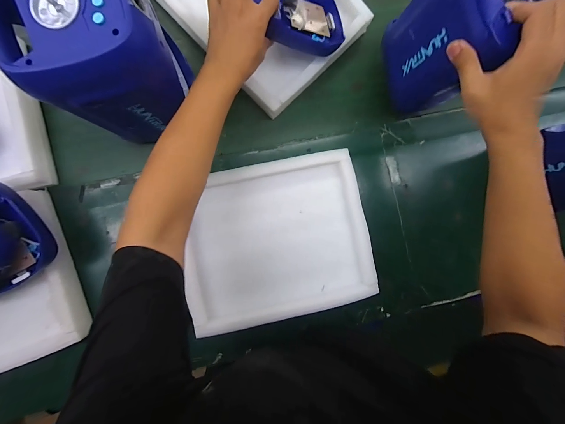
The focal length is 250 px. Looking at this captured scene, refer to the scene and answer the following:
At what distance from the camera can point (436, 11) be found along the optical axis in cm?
34.2

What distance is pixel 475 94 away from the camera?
1.031ft

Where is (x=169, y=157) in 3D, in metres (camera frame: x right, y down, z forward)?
(-0.147, -0.070, 0.320)

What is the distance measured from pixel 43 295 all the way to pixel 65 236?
0.11 meters

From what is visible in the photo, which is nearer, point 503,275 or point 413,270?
point 503,275

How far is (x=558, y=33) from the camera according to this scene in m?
0.27

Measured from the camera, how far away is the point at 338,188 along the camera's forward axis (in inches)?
19.40

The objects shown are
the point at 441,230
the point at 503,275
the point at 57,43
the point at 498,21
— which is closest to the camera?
the point at 57,43

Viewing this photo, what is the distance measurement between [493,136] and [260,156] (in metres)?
0.37

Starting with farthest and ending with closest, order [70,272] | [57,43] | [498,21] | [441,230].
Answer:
1. [441,230]
2. [70,272]
3. [498,21]
4. [57,43]

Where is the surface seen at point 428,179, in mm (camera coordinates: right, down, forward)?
(316, -69, 533)

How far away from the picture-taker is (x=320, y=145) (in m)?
0.52

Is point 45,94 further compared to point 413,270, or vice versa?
point 413,270

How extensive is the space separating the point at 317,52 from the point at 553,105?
57.1 centimetres

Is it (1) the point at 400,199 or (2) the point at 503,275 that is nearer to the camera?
(2) the point at 503,275

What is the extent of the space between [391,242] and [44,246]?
64.4 centimetres

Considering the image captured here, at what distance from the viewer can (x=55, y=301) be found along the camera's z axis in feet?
1.42

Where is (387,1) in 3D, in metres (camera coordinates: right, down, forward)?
(0.322, -0.645, 0.757)

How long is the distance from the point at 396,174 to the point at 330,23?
327 millimetres

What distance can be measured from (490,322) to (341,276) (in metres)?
0.23

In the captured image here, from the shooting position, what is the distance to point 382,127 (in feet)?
1.75

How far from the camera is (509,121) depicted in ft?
0.99

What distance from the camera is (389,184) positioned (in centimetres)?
53.4
